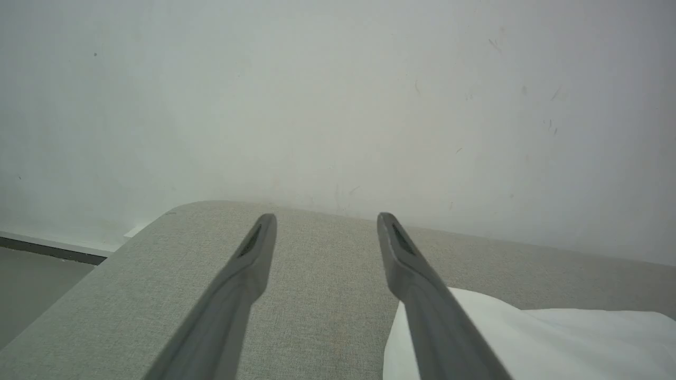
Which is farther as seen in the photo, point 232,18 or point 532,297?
point 232,18

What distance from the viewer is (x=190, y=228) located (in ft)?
1.271

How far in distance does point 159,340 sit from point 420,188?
0.520 metres

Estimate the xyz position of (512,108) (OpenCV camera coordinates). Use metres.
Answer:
(0.349, -0.148, 0.503)

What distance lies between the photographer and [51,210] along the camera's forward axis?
0.646 metres

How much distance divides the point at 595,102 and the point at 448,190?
332mm

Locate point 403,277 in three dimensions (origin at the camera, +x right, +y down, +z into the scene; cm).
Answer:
(2.1, 3.0, 8.1)

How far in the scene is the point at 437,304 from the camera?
0.067 meters

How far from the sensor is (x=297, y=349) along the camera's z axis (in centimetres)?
23.2

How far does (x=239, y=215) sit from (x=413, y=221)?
1.303 feet

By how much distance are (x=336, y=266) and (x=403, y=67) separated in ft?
1.250

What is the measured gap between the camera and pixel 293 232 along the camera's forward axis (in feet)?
1.319

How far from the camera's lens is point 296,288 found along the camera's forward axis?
29.8 cm

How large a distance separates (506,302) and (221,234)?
389mm

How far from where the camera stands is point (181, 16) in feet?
1.519

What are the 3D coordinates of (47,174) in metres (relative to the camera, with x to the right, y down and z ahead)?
(-0.718, -0.020, 0.605)

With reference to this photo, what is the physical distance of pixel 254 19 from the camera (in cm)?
46.3

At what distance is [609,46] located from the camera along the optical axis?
0.448 metres

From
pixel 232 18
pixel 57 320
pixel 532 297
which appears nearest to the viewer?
pixel 57 320

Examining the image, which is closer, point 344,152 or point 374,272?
point 374,272

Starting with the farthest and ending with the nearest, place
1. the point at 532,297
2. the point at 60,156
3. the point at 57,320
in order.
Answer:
the point at 60,156 → the point at 532,297 → the point at 57,320

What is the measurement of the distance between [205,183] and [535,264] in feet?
2.178

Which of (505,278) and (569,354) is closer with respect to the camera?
(569,354)
